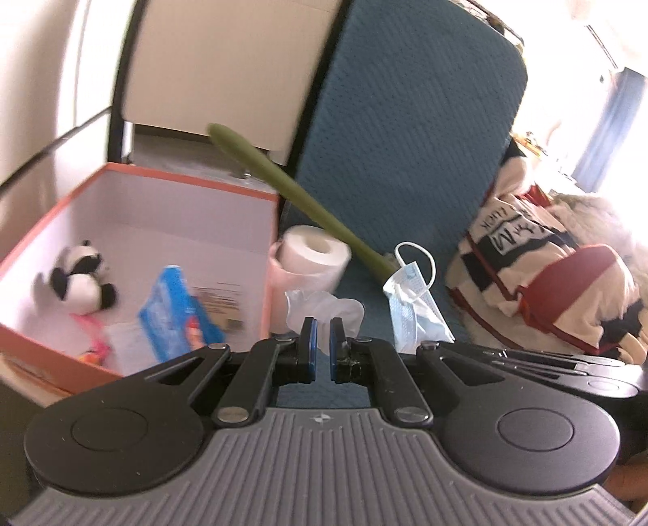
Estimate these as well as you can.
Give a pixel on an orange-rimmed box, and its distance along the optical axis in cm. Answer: column 190, row 183, 44.3 cm
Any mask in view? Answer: Yes
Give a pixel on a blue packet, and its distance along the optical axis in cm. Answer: column 174, row 312, 26.2 cm
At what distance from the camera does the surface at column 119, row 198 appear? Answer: 43.1 cm
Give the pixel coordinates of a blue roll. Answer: No blue roll in view
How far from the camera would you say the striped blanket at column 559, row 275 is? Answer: 39.0 cm
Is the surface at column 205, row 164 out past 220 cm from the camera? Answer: No
